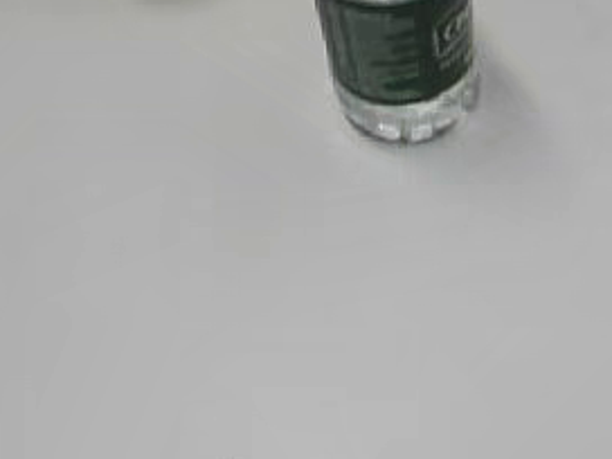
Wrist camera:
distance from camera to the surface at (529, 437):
0.365 meters
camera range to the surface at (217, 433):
0.387 meters
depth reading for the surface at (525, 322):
0.389 meters
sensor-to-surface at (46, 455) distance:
0.395 meters
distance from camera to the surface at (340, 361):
0.394 meters
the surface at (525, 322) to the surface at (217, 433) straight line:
0.114 meters
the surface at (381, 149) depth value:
0.445 meters
